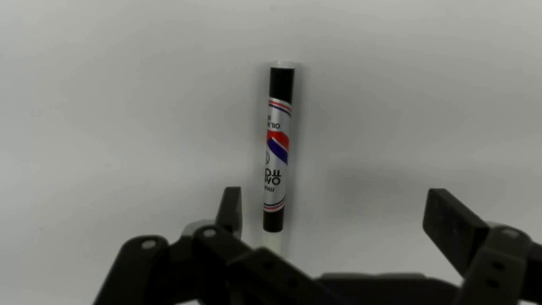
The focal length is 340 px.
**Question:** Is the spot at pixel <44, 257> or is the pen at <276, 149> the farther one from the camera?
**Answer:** The spot at pixel <44, 257>

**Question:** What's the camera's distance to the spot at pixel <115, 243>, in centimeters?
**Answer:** 26.8 cm

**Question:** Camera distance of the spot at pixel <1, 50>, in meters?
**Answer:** 0.231 m

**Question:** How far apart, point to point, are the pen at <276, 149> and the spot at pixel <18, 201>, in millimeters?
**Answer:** 202 mm

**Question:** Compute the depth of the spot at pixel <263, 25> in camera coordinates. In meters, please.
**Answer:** 0.223 m

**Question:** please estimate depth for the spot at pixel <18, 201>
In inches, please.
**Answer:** 10.2 in

